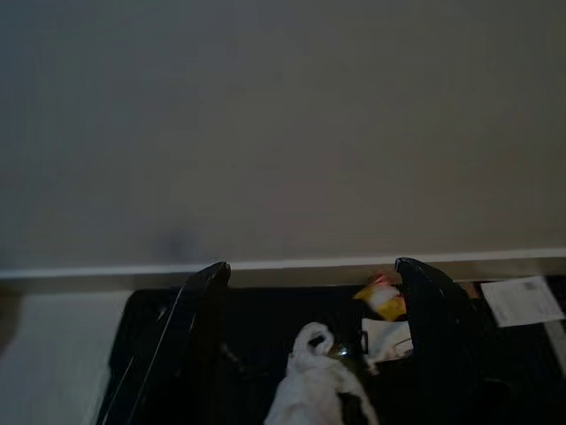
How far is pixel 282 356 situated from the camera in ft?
2.36

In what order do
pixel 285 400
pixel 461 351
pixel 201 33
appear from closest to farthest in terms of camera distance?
pixel 461 351 → pixel 201 33 → pixel 285 400

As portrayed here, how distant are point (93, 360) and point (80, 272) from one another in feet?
0.63

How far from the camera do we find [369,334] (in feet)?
2.34

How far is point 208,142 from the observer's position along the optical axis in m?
0.49

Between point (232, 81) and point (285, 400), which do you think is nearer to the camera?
point (232, 81)

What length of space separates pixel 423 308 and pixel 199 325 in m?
0.06

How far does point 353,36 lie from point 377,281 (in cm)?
51.8

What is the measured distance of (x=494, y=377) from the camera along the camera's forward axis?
6.6cm

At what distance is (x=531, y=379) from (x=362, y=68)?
64.0 centimetres

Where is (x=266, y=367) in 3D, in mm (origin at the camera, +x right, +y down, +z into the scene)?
(-31, 314, 711)

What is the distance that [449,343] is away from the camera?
7.9 centimetres

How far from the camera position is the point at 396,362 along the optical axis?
688 millimetres

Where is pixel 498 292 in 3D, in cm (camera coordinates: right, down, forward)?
(45.7, 17.5, 74.7)

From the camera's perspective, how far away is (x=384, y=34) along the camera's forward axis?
0.37 meters

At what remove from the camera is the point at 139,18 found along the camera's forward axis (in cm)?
36.5

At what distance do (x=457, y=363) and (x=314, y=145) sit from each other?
43.4cm

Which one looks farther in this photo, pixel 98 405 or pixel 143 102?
pixel 98 405

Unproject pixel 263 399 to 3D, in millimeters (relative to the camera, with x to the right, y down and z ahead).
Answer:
(-34, 362, 678)

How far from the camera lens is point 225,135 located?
1.578 ft

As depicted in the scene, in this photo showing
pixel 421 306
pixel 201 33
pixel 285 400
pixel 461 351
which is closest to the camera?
pixel 461 351

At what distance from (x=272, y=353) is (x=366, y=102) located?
52.8cm

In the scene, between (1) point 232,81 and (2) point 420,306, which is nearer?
(2) point 420,306
